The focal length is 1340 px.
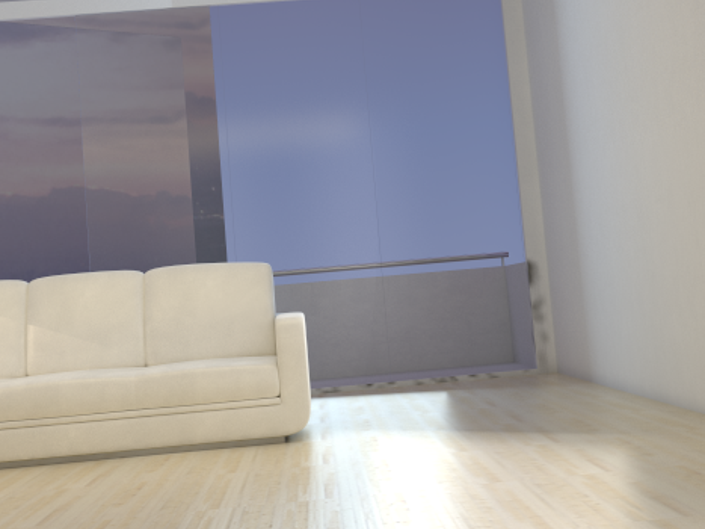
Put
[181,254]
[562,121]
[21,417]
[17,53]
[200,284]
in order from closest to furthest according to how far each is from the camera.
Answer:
[21,417] < [200,284] < [562,121] < [181,254] < [17,53]

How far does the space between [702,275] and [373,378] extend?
399 centimetres

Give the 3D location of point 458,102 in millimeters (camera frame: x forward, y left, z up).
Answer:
(9354, -744, 1143)

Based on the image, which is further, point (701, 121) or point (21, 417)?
point (21, 417)

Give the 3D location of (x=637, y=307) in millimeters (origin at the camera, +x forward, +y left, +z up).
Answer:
(6767, -1441, -215)

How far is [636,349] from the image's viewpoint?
6.89 meters

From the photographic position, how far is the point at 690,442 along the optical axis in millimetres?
4861

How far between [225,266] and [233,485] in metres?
2.16

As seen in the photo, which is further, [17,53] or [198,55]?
[17,53]

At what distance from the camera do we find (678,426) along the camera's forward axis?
5.37 metres

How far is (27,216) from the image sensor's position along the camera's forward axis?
1489 cm

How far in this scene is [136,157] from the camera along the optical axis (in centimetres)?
928

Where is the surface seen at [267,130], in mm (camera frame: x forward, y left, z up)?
(9310, 589, 933)

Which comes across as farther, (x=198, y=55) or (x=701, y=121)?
(x=198, y=55)

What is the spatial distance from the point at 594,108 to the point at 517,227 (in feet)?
6.91

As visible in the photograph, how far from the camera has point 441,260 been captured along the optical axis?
30.6 ft

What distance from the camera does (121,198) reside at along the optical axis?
9.27 m

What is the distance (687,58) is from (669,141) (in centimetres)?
51

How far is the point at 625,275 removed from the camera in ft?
22.8

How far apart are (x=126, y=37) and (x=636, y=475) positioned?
240 inches

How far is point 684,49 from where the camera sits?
550 cm

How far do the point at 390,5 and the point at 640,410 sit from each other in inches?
165

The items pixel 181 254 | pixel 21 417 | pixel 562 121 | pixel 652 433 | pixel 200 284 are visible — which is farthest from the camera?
pixel 181 254
